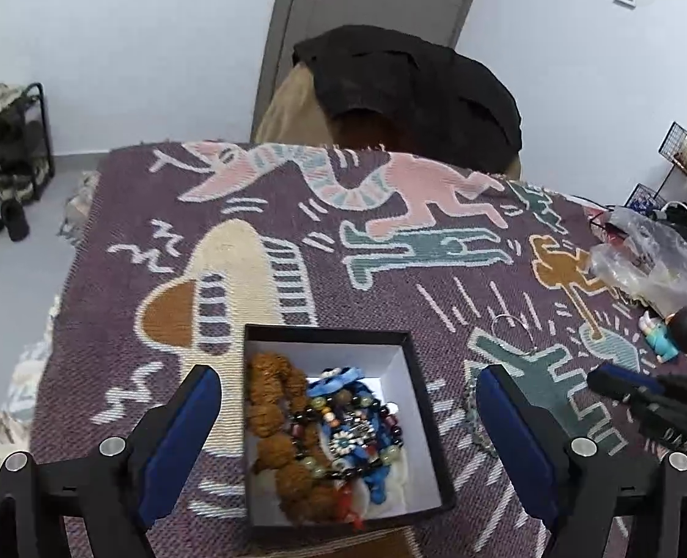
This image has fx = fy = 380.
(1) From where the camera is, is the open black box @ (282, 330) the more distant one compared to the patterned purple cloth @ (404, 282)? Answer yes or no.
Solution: no
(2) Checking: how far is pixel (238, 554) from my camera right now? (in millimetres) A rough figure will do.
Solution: 161
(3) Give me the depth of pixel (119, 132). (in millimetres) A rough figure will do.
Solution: 1401
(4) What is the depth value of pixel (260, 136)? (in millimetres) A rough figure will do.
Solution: 685
